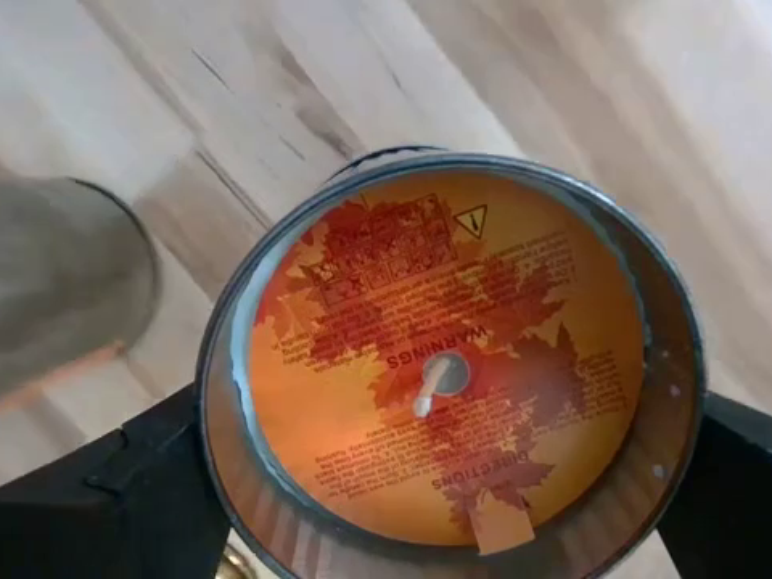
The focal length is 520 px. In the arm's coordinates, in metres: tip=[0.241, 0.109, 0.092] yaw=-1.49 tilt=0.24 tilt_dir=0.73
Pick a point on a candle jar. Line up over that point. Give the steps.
Candle jar: at (451, 386)
Spot straight below the gripper: (446, 378)
Error right in the image: about 0.002 m
Error up in the image: about 0.006 m
Image right, in the arm's axes = (cos(yaw), sin(yaw)) = (cos(-1.49), sin(-1.49)) = (0.081, -0.997)
Image up, in the arm's axes = (-sin(yaw), cos(yaw)) = (0.997, 0.081)
Move = error right * image right + error up * image up = 0.002 * (0.081, -0.997) + 0.006 * (0.997, 0.081) = (0.006, -0.002) m
Target = tip + move = (0.241, 0.109) + (0.006, -0.002) = (0.247, 0.107) m
Length of the move = sqrt(0.006^2 + (-0.002)^2) = 0.006 m
Lined up already (within 0.02 m)? 0.006 < 0.02, so yes
